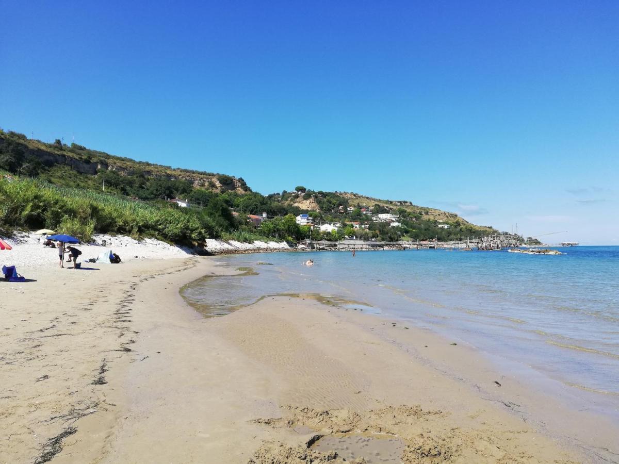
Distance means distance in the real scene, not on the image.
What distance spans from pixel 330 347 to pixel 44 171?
8546 cm

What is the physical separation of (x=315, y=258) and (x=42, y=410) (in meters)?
53.9

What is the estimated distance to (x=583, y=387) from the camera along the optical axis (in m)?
5.84

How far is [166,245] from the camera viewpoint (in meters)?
40.5

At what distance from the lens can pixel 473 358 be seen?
7387 mm

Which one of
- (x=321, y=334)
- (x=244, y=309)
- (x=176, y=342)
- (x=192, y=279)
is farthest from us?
(x=192, y=279)

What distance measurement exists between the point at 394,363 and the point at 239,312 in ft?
18.8

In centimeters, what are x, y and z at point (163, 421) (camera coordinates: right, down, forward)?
(-164, 213, 401)

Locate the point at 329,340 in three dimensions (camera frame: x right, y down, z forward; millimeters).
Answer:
(462, 2527, 8312)

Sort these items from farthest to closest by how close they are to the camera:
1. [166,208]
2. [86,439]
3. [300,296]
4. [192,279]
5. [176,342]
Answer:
[166,208]
[192,279]
[300,296]
[176,342]
[86,439]

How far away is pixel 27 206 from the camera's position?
2444 centimetres

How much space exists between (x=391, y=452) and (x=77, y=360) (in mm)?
4716

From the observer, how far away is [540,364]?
23.0 ft

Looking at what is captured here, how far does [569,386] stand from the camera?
5.92 m

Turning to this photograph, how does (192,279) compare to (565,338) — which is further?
(192,279)

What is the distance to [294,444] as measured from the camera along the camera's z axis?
3766mm

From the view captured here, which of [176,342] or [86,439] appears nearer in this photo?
[86,439]

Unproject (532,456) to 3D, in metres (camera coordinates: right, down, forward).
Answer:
(2.38, 2.40, 3.81)

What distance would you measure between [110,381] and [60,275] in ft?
39.8

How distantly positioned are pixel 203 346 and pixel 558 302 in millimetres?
14972

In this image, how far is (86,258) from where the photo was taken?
23641mm

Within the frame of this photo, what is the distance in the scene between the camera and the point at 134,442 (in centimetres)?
356

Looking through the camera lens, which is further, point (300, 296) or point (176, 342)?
point (300, 296)
